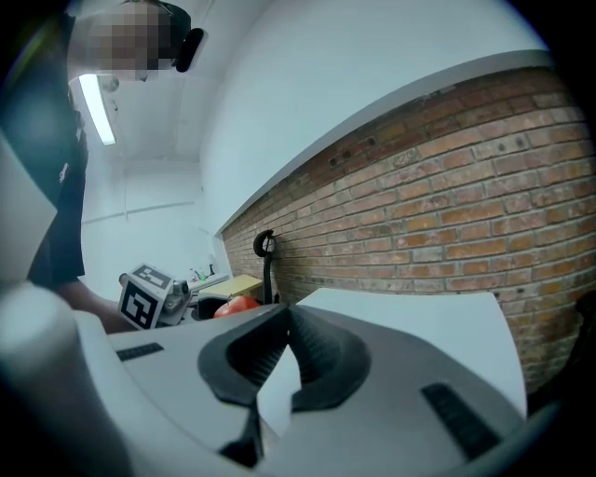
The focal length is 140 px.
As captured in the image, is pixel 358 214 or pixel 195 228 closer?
pixel 358 214

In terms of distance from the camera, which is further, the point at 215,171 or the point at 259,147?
the point at 215,171

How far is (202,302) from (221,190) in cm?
139.8

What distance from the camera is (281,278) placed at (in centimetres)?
104.1

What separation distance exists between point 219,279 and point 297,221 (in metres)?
1.635

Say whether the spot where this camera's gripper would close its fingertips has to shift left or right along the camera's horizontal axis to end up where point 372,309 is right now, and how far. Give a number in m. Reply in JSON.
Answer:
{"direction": "right", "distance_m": 0.290}

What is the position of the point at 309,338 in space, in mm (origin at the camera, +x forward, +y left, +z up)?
(83, -10, -68)

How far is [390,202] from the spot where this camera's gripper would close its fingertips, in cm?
51.3

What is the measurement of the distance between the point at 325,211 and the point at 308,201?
114 mm

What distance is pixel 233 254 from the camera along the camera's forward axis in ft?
6.047

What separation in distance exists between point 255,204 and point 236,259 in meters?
1.001

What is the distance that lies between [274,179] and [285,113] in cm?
33.2

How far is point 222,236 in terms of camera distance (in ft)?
6.871

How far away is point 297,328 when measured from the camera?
0.308ft

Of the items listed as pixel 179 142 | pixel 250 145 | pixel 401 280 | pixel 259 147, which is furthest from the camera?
pixel 179 142

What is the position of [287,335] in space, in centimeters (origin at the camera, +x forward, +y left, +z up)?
(9.8, 0.6, -7.7)

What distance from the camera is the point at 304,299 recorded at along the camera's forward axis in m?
0.676

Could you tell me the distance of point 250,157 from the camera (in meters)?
0.799

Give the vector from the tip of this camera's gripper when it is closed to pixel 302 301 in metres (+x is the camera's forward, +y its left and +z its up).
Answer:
(0.560, -0.044, -0.264)

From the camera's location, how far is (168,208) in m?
1.716

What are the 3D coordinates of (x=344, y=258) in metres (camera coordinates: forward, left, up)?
(0.628, -0.228, -0.096)

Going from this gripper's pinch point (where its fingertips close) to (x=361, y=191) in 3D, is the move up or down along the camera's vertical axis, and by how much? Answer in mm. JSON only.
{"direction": "up", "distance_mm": 235}

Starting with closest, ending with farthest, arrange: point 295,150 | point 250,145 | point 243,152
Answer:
point 295,150 < point 250,145 < point 243,152

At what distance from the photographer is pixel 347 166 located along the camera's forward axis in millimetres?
522

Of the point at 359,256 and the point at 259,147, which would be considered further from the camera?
the point at 259,147

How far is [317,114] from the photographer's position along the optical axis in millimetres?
417

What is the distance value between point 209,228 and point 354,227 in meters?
2.194
